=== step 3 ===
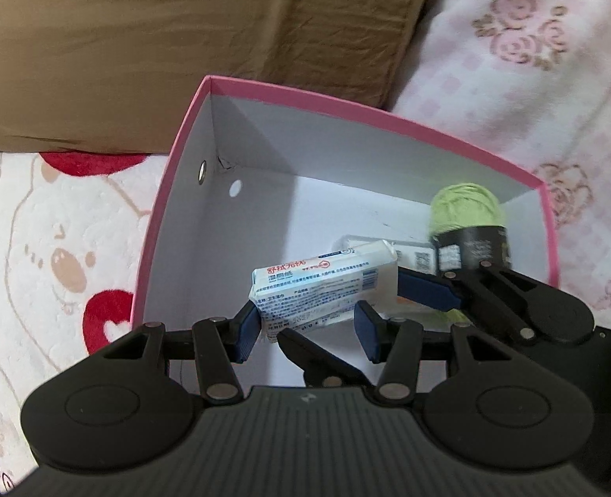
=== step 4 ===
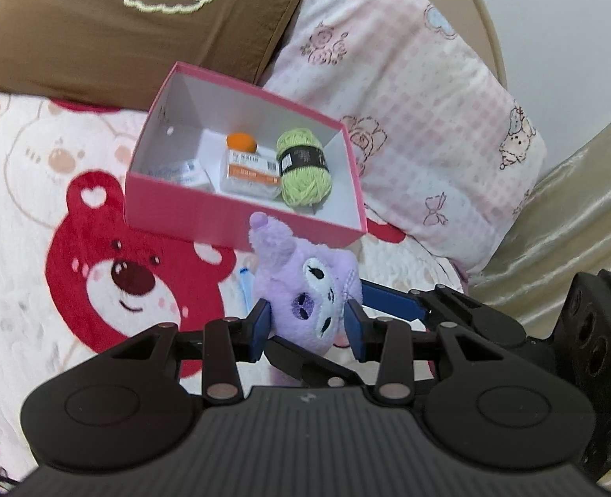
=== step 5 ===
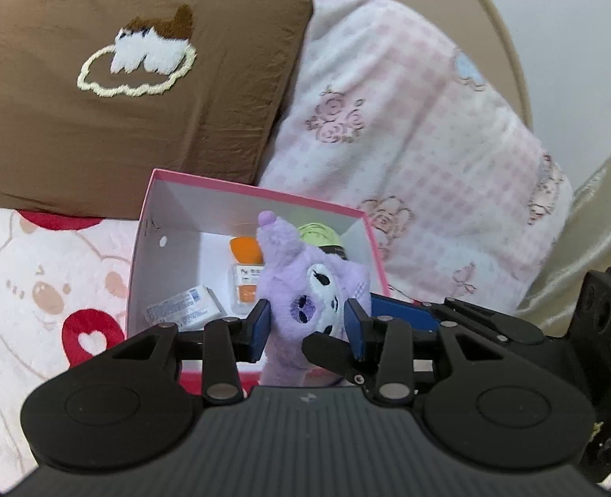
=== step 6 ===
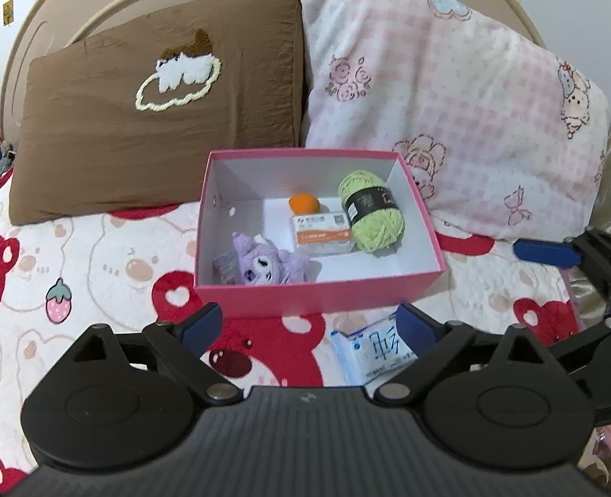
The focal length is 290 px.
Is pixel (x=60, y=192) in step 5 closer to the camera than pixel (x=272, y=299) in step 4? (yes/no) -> No.
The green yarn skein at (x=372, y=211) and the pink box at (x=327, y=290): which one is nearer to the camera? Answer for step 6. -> pink box
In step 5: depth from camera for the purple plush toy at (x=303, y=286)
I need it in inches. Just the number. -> 5.7
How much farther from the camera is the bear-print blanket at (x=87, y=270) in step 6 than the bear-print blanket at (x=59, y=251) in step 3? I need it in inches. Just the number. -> 6.9
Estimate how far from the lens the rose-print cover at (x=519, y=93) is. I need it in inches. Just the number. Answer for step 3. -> 5.9
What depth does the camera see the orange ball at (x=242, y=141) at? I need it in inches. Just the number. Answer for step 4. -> 16.3
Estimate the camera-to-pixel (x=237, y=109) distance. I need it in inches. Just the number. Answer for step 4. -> 15.5
